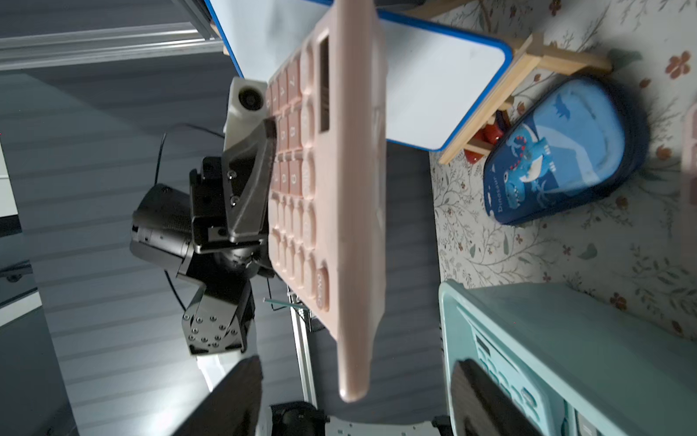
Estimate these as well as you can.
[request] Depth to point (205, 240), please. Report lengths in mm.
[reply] 228 mm.
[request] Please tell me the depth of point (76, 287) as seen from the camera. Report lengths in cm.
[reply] 69.4 cm.
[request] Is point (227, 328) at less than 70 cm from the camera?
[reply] Yes.
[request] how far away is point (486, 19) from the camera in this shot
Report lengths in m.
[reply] 0.407 m.
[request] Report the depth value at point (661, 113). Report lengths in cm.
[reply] 22.2 cm.
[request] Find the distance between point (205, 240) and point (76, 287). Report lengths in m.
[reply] 0.698 m.
